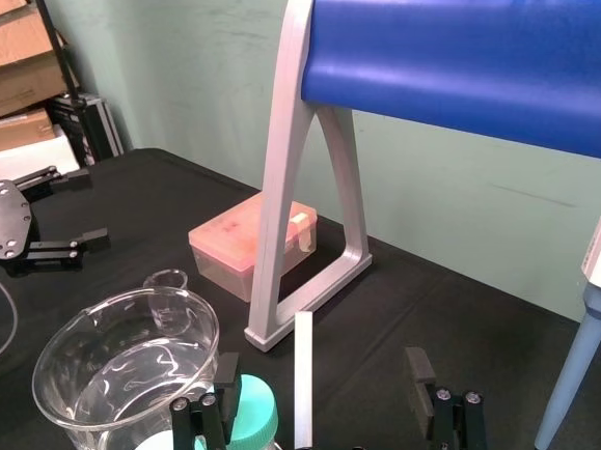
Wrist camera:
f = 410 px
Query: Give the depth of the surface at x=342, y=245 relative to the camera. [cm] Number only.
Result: 48.0
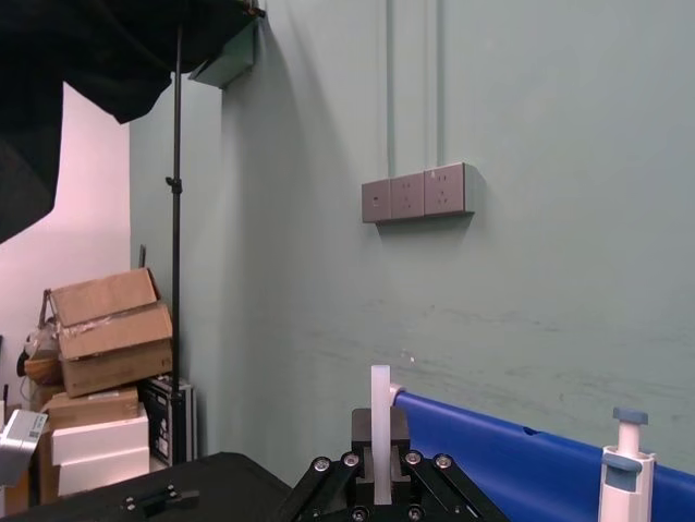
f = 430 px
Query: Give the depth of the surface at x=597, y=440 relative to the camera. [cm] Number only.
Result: 62.1
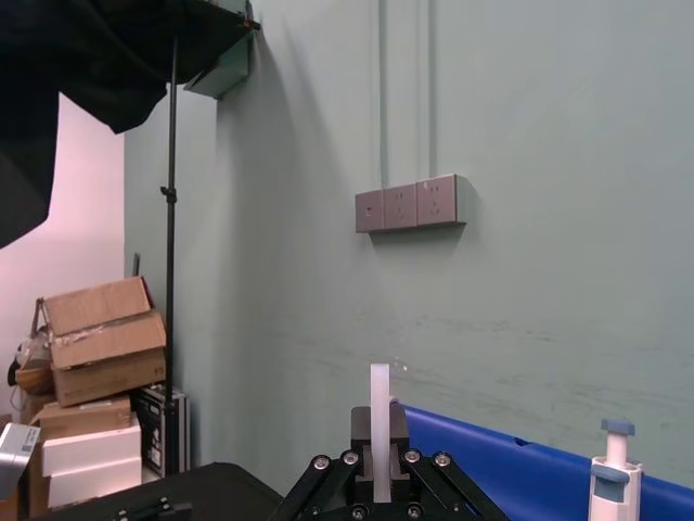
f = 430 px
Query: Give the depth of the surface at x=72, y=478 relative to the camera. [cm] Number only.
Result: 144.1
